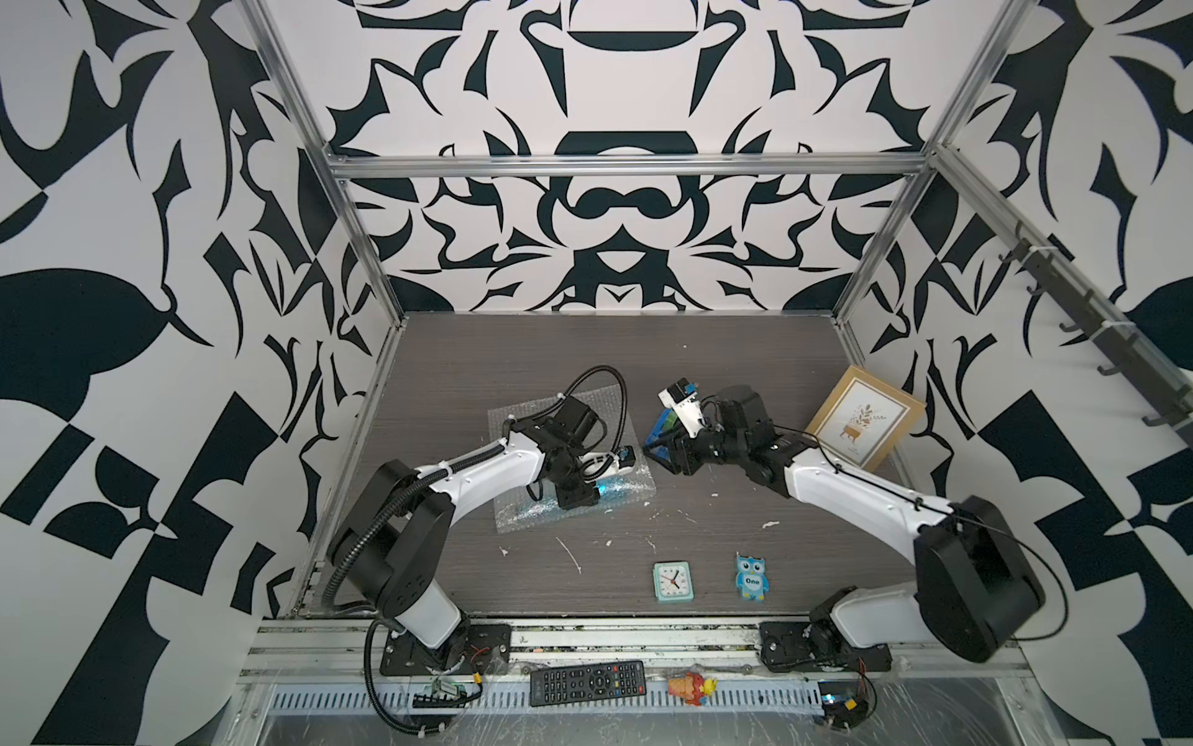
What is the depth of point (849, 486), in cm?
54.7
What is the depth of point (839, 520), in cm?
56.5
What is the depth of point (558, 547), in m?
0.862
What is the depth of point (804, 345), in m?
1.197
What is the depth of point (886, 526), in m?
0.498
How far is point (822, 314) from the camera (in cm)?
126.2
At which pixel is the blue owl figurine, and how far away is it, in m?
(752, 579), 0.811 m
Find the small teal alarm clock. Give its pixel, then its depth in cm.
(672, 577), 80.7 cm
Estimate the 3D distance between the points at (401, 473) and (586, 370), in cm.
34.5
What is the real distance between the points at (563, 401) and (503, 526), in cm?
26.7
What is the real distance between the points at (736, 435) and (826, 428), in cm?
38.8
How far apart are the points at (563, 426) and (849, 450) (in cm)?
61.0
